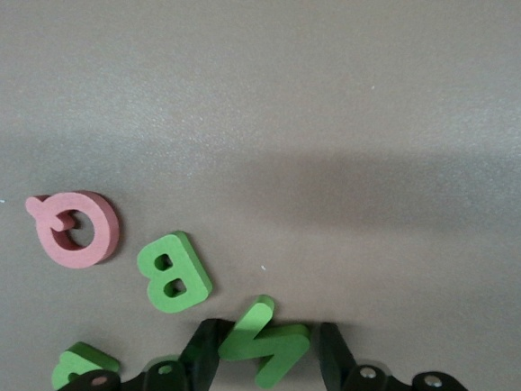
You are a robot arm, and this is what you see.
Prompt: Which side of the pink letter at pixel 50,211, left or right in the image, would need padding to protect it from a sideways knock against the small green letter at pixel 168,260?
Response: right

Prompt: If image x increased to the left instead, would the x of the pink letter at pixel 50,211 minus the x of the small green letter at pixel 168,260 be negative or positive?
Response: positive

